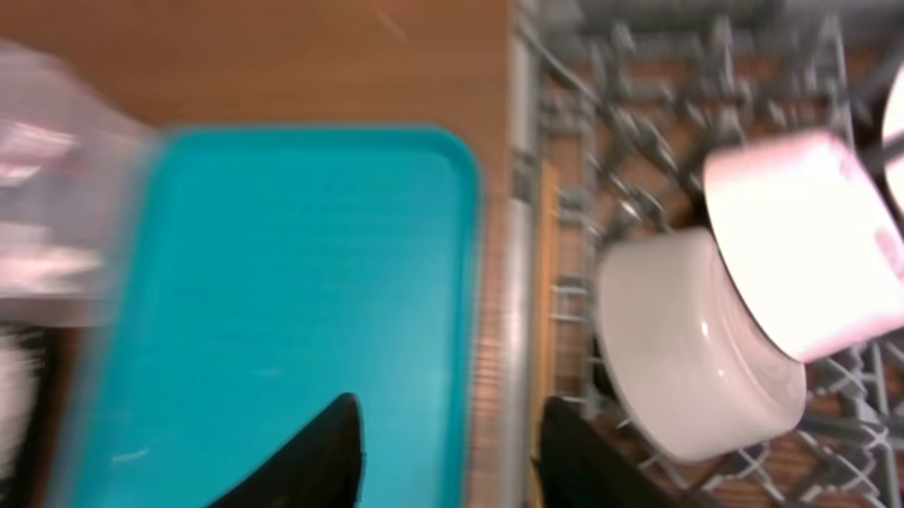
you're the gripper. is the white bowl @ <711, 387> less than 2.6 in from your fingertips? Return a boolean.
false
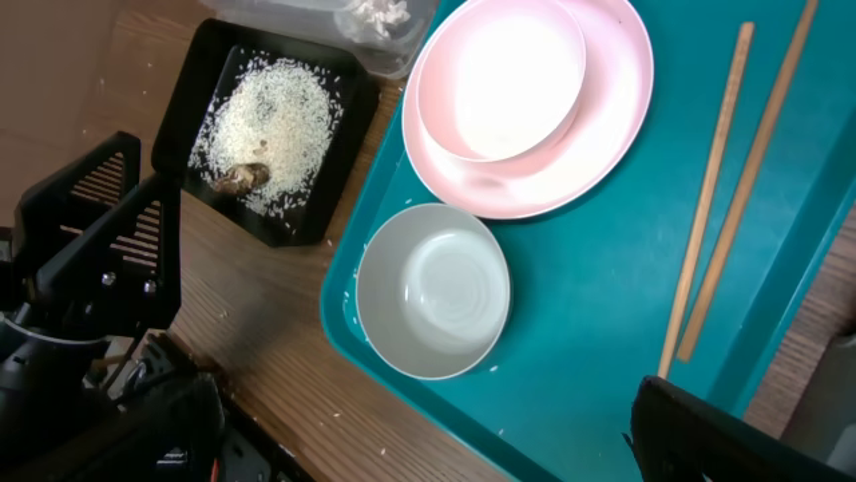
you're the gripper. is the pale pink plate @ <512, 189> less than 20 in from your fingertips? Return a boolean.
true
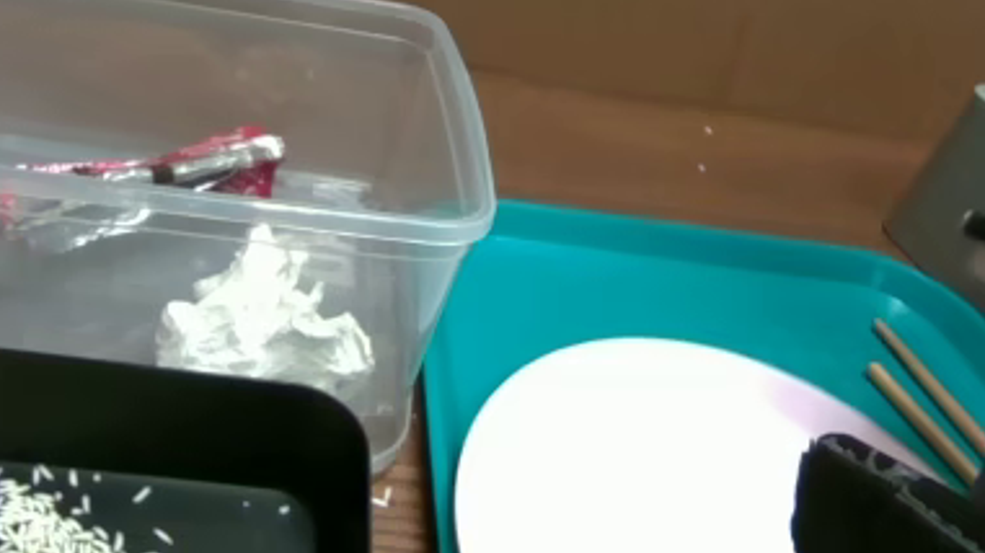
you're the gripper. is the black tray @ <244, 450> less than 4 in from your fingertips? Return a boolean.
false
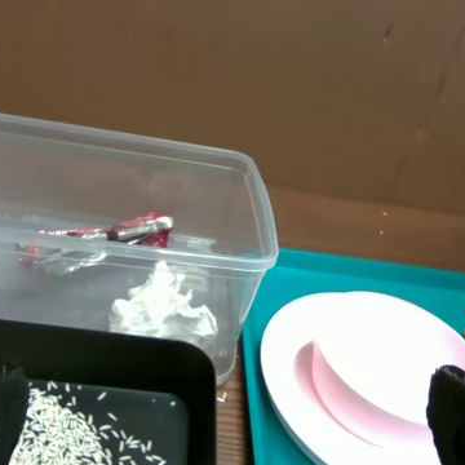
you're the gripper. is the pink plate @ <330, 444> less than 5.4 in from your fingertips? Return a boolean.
false
